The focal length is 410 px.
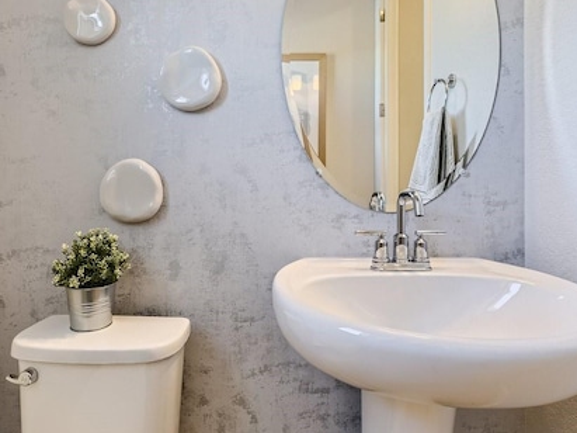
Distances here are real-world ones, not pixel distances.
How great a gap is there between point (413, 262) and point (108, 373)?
70cm

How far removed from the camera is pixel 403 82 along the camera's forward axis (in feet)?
3.45

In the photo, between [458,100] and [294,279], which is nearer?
[294,279]

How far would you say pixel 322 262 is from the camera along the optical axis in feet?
3.32

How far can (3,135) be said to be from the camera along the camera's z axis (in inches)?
40.0

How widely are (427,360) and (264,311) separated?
0.58 metres

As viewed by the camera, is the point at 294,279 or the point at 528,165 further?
the point at 528,165

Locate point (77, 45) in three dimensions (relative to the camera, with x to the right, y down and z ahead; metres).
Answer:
(-0.54, -0.44, 1.01)

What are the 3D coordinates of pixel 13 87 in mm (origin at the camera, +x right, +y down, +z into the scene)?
(-708, -330, 1010)

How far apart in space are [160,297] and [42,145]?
19.4 inches

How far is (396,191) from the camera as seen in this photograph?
3.51 ft

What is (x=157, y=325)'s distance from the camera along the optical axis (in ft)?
3.14

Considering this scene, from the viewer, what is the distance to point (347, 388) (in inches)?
43.2

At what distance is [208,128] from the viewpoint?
1032 mm

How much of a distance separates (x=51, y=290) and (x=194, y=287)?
0.37 m

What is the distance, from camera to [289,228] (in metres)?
1.05

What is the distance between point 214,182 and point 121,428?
1.86ft

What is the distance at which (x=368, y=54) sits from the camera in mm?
1041

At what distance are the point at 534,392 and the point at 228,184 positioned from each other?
2.41ft

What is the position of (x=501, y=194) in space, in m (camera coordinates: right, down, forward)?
(0.55, -0.06, 1.09)
